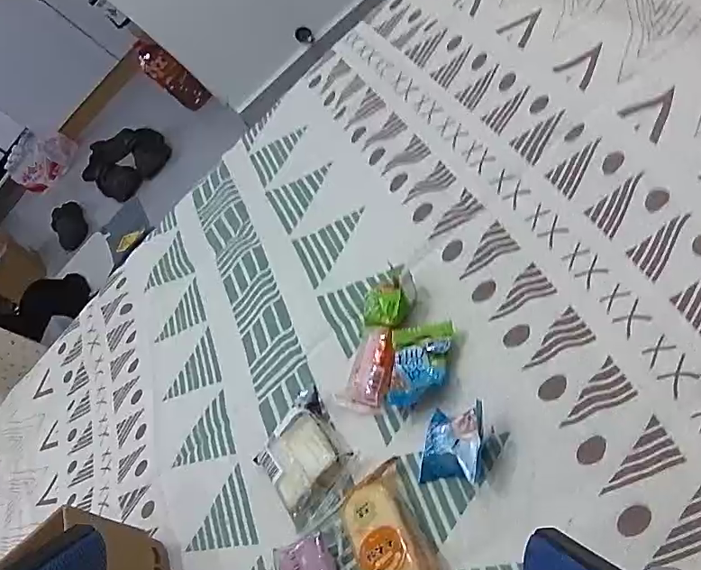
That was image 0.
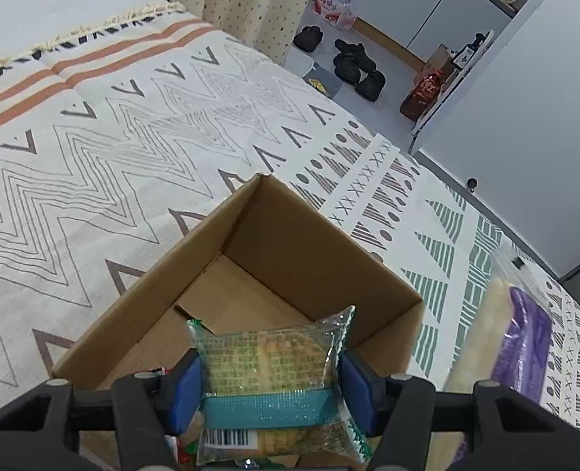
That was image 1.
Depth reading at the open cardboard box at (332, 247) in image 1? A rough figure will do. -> 29 cm
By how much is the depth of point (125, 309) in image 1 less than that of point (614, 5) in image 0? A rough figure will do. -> 26 cm
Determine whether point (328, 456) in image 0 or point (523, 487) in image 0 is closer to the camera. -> point (523, 487) in image 0
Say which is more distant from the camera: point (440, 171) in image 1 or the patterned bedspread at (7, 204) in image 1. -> point (440, 171) in image 1
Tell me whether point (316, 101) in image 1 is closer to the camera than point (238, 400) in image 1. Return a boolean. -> false
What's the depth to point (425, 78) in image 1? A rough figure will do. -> 172 cm
